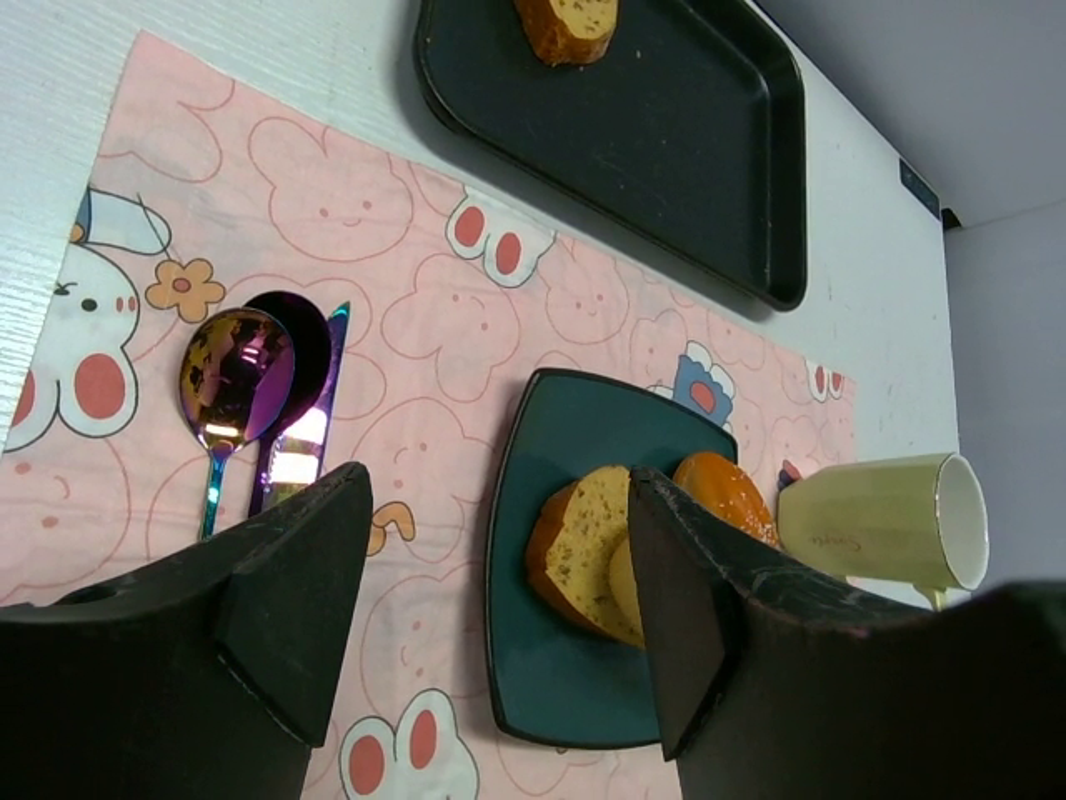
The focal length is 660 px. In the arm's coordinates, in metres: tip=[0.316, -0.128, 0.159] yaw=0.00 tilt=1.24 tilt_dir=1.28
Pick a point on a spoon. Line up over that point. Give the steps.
Spoon: at (239, 365)
Going straight down, the gripper lands at: (277, 515)
Gap right in the image ~ -0.029 m
Gap up in the image ~ 0.048 m
Image right, in the arm's axes = (cos(yaw), sin(yaw)) = (cos(0.00), sin(0.00)) = (1.000, 0.000)
Image up, in the arm's axes = (-sin(yaw), cos(yaw)) = (0.000, 1.000)
Move = gap right * image right + gap up * image up = -0.029 * (1.000, 0.000) + 0.048 * (0.000, 1.000) = (-0.029, 0.048) m
Target = tip + move = (0.316, -0.128) + (-0.029, 0.048) = (0.287, -0.080) m
Distance to move = sqrt((-0.029)**2 + 0.048**2) = 0.056 m
Lined up already (within 0.02 m)? 0.056 >= 0.02, so no
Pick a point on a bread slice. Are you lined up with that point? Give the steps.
Bread slice: at (568, 32)
Going straight down, the gripper lands at: (277, 515)
Gap right in the image ~ 0.124 m
Gap up in the image ~ 0.274 m
Image right, in the arm's axes = (cos(yaw), sin(yaw)) = (cos(0.00), sin(0.00)) = (1.000, 0.000)
Image up, in the arm's axes = (-sin(yaw), cos(yaw)) = (0.000, 1.000)
Move = gap right * image right + gap up * image up = 0.124 * (1.000, 0.000) + 0.274 * (0.000, 1.000) = (0.124, 0.274) m
Target = tip + move = (0.316, -0.128) + (0.124, 0.274) = (0.440, 0.146) m
Distance to move = sqrt(0.124**2 + 0.274**2) = 0.301 m
Lined up (within 0.02 m)? 0.301 >= 0.02, so no
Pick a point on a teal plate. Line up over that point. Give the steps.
Teal plate: at (572, 687)
Going straight down, the gripper lands at: (277, 515)
Gap right in the image ~ 0.142 m
Gap up in the image ~ -0.075 m
Image right, in the arm's axes = (cos(yaw), sin(yaw)) = (cos(0.00), sin(0.00)) = (1.000, 0.000)
Image up, in the arm's axes = (-sin(yaw), cos(yaw)) = (0.000, 1.000)
Move = gap right * image right + gap up * image up = 0.142 * (1.000, 0.000) + (-0.075) * (0.000, 1.000) = (0.142, -0.075) m
Target = tip + move = (0.316, -0.128) + (0.142, -0.075) = (0.458, -0.203) m
Distance to move = sqrt(0.142**2 + (-0.075)**2) = 0.161 m
Lined up already (within 0.02 m)? 0.161 >= 0.02, so no
